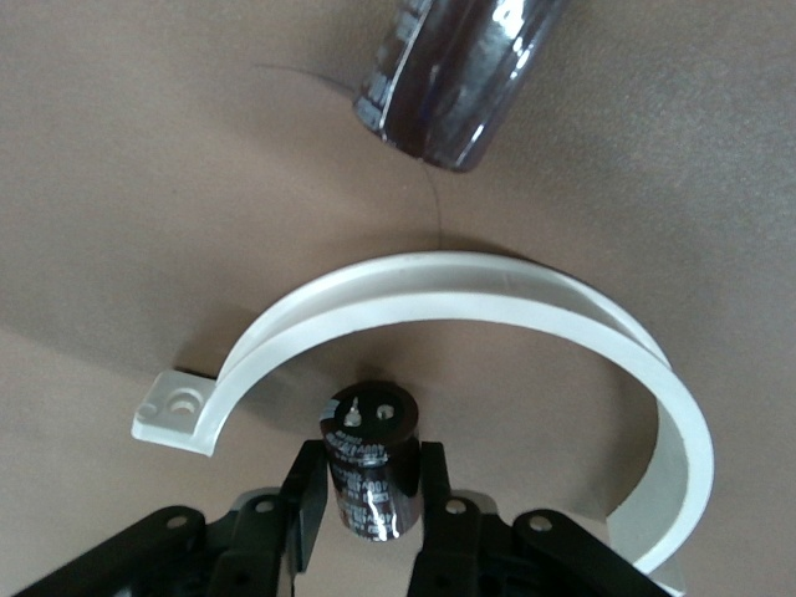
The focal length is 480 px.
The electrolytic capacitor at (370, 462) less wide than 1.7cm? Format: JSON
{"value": false}

